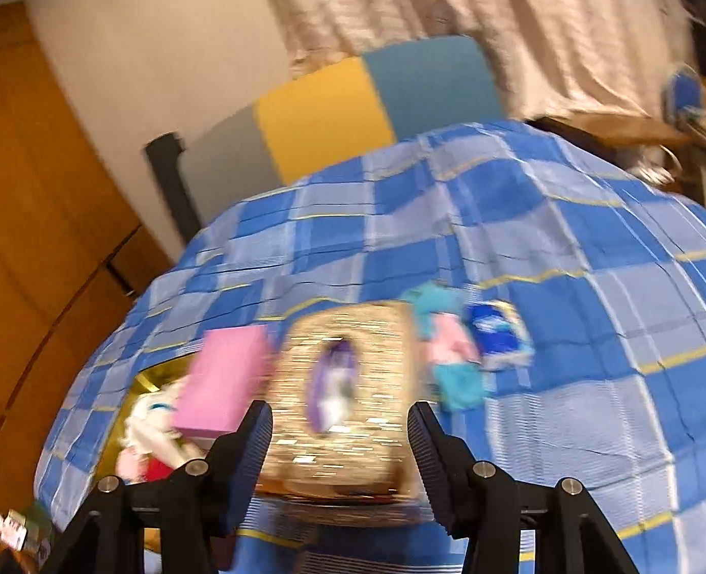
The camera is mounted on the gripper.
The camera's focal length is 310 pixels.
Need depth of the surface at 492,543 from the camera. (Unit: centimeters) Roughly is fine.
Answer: 4
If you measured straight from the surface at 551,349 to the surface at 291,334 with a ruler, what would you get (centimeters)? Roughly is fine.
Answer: 26
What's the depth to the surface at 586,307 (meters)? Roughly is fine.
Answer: 0.29
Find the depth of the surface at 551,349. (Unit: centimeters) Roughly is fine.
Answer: 27
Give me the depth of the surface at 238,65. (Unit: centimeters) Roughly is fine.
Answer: 94
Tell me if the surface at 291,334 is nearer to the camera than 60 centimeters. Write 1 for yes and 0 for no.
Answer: 1
